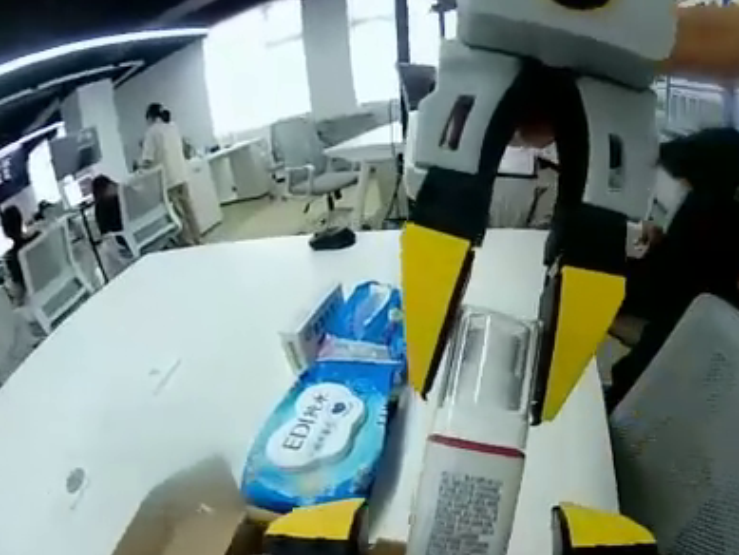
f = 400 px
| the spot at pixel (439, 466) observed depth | 9 centimeters |
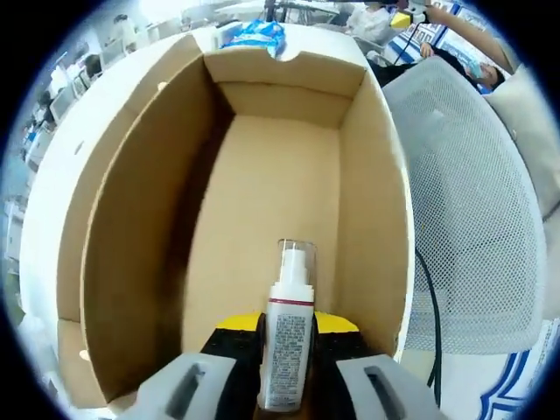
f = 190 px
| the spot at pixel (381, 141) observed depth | 9 centimeters |
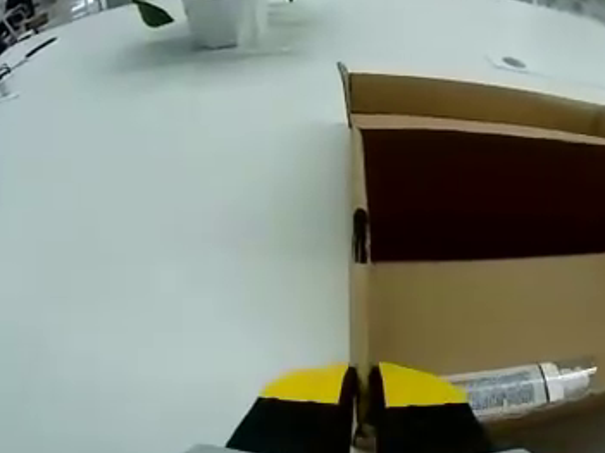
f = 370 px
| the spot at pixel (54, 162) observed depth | 36 centimeters |
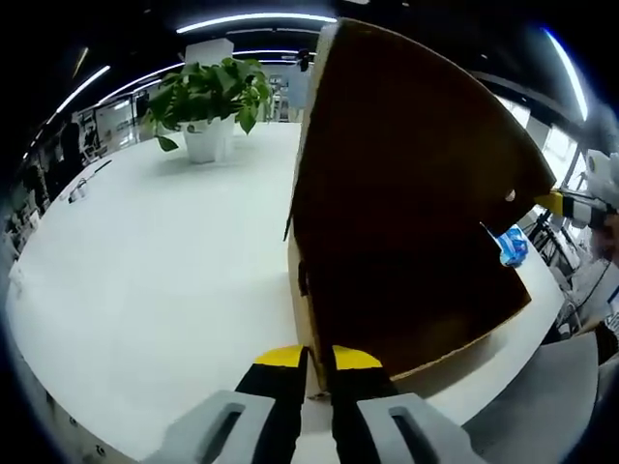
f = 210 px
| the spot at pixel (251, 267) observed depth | 25 centimeters |
